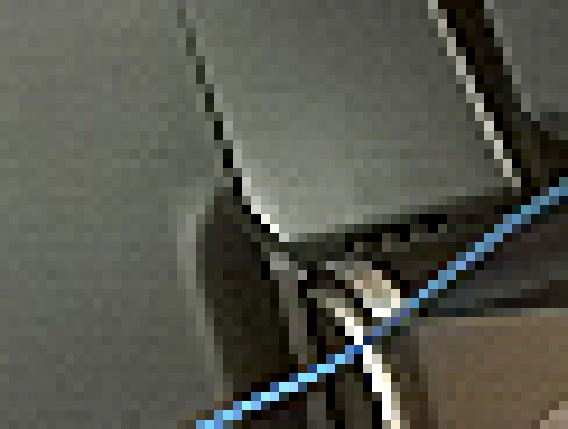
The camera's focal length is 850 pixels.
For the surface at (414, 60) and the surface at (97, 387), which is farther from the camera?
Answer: The surface at (414, 60)
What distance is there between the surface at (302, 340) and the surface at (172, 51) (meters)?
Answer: About 0.171 m
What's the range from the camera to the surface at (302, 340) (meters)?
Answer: About 0.376 m
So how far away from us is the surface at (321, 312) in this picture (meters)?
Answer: About 0.368 m
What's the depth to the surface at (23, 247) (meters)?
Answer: About 0.401 m
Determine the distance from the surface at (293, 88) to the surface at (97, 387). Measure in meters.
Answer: About 0.210 m
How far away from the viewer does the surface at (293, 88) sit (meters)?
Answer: About 0.501 m
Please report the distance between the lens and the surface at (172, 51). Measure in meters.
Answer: About 0.443 m
